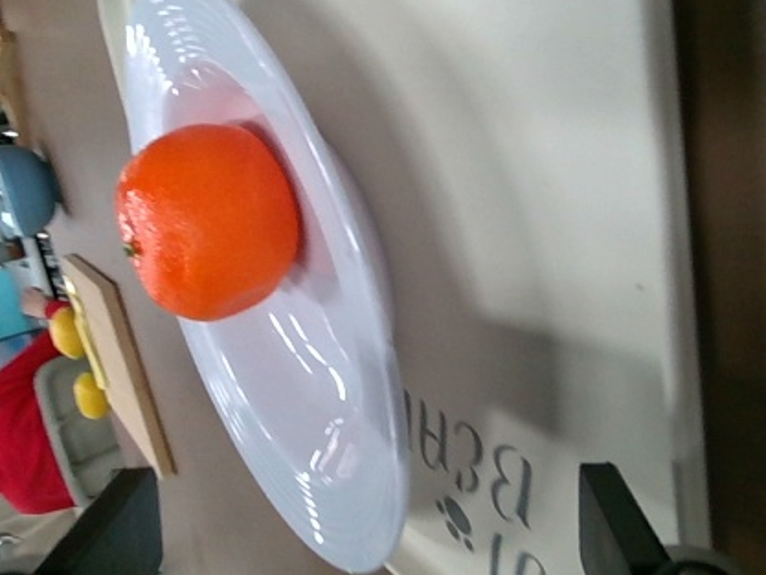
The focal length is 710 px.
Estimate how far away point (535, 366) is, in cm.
18.5
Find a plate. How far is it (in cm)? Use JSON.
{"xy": [296, 370], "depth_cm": 29.1}
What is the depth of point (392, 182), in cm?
21.7
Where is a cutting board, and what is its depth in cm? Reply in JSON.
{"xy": [96, 300], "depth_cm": 83.0}
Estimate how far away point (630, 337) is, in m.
0.153
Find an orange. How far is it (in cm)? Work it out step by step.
Location: (206, 212)
Opposite edges: (170, 132), (249, 306)
Span in pixels = √((249 - 170)² + (306 - 132)²) = 191 px
True span ≈ 6.7 cm
Depth = focal length · true span / span in pixels = 710 · 6.7 / 191 = 24.9 cm
